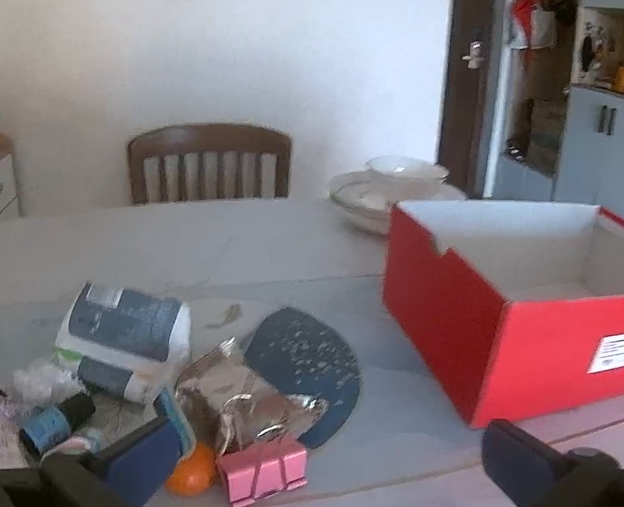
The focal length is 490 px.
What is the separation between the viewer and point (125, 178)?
1.344 m

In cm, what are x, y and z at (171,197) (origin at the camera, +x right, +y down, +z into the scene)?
(-40.0, -16.5, 136.9)

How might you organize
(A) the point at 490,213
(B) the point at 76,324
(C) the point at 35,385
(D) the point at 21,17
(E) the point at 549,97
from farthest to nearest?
(E) the point at 549,97 > (D) the point at 21,17 > (A) the point at 490,213 > (B) the point at 76,324 > (C) the point at 35,385

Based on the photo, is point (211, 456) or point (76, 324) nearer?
point (211, 456)

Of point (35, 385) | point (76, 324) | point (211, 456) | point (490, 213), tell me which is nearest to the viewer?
point (211, 456)

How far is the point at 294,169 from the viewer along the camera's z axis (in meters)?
1.449

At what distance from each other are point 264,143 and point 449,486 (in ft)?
3.696

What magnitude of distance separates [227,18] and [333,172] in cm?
55.7

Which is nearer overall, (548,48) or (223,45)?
(223,45)

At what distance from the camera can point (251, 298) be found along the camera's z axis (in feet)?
1.658

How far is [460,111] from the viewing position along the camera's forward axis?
315.3 cm

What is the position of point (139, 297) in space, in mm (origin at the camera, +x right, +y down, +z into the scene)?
(-134, 32, 366)

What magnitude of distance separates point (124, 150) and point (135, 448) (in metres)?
1.350

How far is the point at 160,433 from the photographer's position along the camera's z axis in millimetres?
112

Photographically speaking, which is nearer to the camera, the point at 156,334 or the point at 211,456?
the point at 211,456

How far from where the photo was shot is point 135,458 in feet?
0.326

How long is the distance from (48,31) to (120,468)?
55.12 inches

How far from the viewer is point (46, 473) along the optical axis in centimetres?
7.5

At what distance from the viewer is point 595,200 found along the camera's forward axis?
2.264m

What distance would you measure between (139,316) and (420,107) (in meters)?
1.284

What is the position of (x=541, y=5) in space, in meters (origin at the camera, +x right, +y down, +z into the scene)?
(1.455, -1.662, 2.683)

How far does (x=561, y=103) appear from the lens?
2572mm

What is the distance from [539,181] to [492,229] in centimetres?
254.5
